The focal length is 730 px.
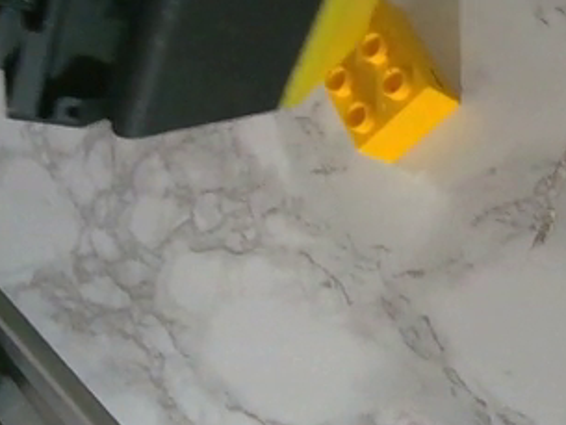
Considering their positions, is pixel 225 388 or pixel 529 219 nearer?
pixel 529 219

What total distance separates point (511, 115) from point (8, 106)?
0.139 meters

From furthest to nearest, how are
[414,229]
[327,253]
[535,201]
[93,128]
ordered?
[93,128] > [327,253] > [414,229] > [535,201]

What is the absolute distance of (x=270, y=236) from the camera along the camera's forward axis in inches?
10.95

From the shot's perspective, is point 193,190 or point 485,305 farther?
point 193,190

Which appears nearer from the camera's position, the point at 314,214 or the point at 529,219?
the point at 529,219

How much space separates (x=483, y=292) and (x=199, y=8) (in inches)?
4.74

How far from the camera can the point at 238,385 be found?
277mm

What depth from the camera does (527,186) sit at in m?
0.208

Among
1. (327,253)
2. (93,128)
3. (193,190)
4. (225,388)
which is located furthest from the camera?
(93,128)

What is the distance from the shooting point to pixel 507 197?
0.212 metres

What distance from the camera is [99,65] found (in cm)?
15.4

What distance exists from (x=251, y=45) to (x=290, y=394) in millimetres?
144

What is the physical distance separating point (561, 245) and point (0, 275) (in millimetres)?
316

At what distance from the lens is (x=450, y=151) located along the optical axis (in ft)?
0.750

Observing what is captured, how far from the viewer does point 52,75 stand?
15.1 centimetres

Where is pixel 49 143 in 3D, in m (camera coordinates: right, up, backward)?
(-0.122, 0.037, -0.402)

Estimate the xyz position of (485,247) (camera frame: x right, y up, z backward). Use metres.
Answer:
(0.061, -0.011, -0.214)

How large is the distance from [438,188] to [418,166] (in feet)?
0.037

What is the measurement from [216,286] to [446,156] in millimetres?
112

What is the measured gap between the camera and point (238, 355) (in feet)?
0.917

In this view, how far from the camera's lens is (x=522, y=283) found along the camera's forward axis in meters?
0.205

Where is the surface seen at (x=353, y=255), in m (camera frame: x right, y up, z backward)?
(0.024, -0.015, -0.249)
